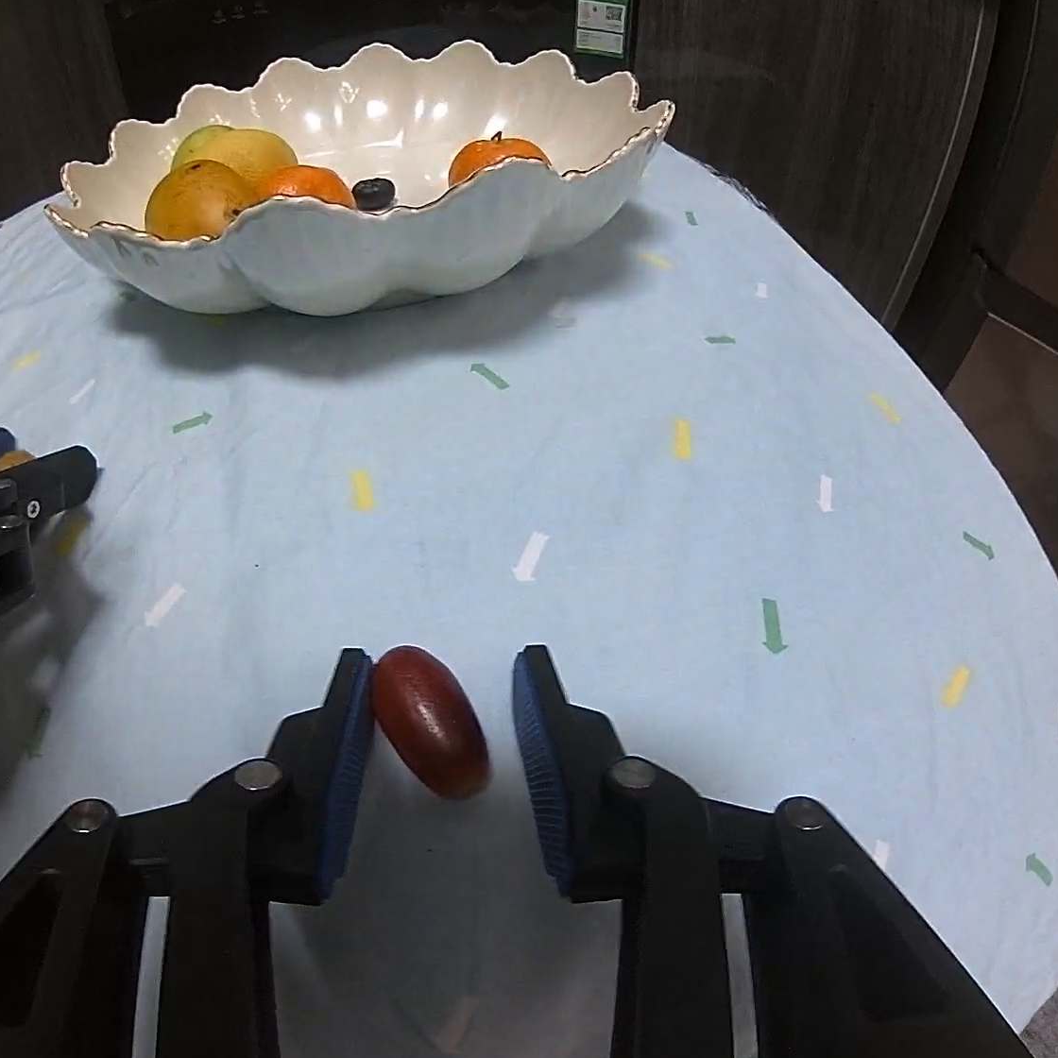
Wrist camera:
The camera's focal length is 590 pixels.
Q: Along the camera's axes, how far is it from the light blue cloth at (446,967) to the dark red oval fruit at (420,708) in each of left/right, up/down and forward/back? Answer in inches. Use signs: + is left and down and forward. Answer in JSON.
A: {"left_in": 0, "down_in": -2, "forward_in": 1}
Q: How does the white scalloped bowl at (383,114) compare with the light blue cloth at (446,967) in distance from the camera? Answer closer or farther. Answer in JSON.
A: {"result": "farther"}
Q: Up or down: where is the white scalloped bowl at (383,114) in the image relative to the light blue cloth at (446,967)? Answer in JSON.
A: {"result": "up"}
Q: The dark red oval fruit at (420,708) narrower than 2 inches? Answer in JSON.
A: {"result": true}
